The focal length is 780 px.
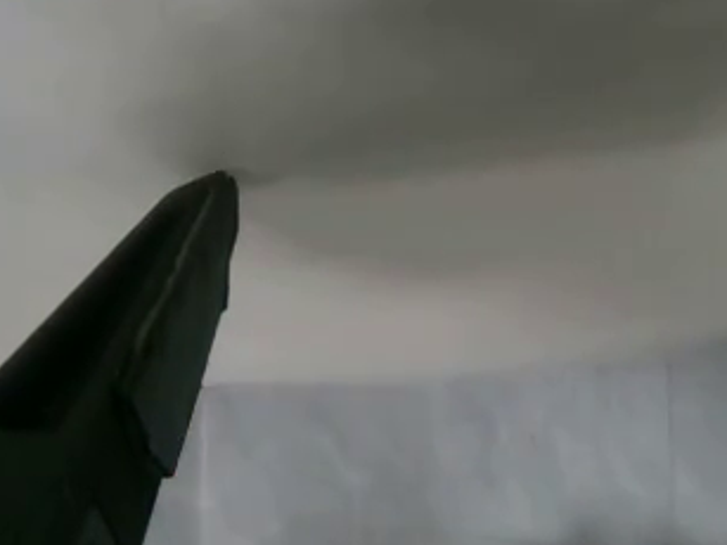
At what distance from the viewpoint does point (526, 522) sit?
28.73 inches

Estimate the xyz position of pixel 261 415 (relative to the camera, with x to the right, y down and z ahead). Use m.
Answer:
(-0.115, 0.167, 0.953)

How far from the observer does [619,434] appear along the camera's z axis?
683 mm

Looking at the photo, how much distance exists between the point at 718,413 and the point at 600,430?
0.358ft

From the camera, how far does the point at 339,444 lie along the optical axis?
880 mm

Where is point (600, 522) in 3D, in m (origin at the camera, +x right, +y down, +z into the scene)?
(0.213, 0.224, 0.686)

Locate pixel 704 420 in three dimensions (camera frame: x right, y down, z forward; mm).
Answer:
(291, 128, 637)

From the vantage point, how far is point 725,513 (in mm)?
620

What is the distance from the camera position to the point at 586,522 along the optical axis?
0.69m

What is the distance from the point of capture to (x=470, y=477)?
774mm

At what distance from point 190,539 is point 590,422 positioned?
510 millimetres

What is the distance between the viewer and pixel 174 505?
0.96m

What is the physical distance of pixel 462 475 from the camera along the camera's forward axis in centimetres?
78.0

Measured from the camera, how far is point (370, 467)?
85.1 centimetres
